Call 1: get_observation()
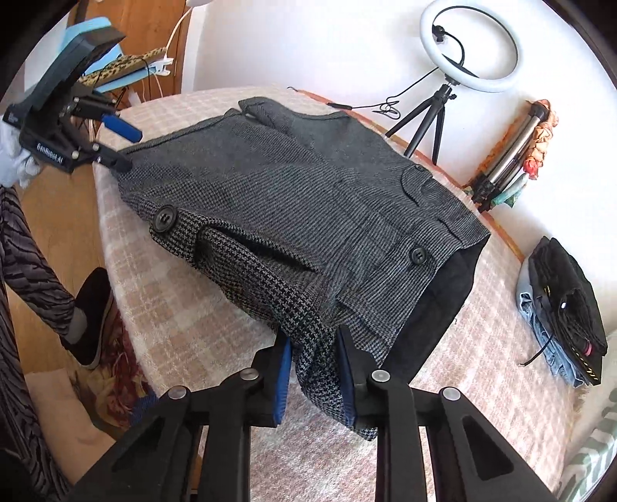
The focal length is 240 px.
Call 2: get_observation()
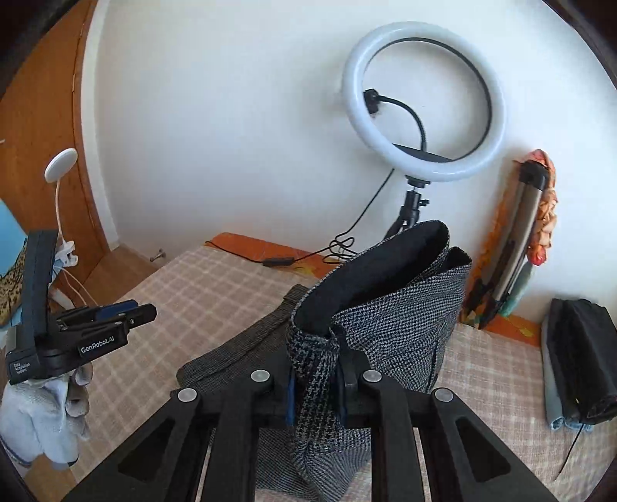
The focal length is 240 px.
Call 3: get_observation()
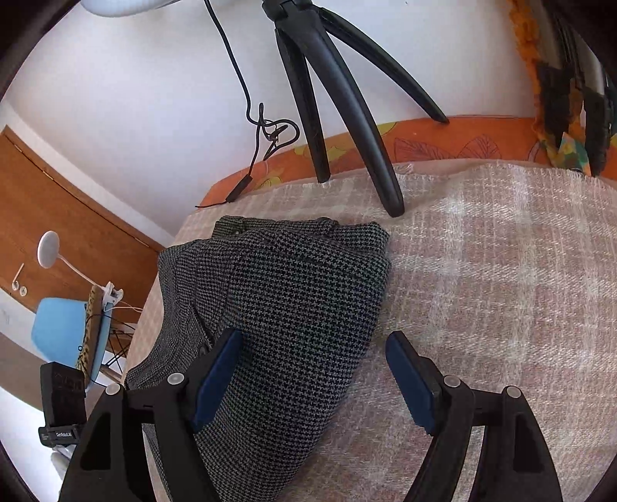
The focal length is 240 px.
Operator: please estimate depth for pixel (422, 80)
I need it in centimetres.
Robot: 15.2 centimeters.
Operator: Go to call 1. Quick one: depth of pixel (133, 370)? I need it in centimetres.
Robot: 37.0 centimeters.
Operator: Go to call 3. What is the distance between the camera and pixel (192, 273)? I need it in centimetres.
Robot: 15.1 centimeters.
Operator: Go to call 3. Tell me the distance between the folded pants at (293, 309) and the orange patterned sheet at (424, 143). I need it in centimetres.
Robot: 18.6 centimeters.
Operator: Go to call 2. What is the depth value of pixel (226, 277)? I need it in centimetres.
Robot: 45.6 centimeters.
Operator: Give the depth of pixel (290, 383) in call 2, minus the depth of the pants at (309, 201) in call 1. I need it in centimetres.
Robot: -14.1 centimeters.
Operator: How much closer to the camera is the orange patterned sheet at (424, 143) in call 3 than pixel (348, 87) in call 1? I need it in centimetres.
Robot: 37.7 centimeters.
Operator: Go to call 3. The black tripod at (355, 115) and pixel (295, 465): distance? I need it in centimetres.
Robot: 19.7 centimeters.
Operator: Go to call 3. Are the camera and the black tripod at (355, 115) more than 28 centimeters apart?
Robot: No.
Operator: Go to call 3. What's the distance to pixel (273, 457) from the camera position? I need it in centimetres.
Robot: 8.4 centimeters.
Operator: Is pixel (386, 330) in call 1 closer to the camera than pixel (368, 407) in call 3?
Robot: No.
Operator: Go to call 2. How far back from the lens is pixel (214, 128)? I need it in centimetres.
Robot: 47.8 centimeters.
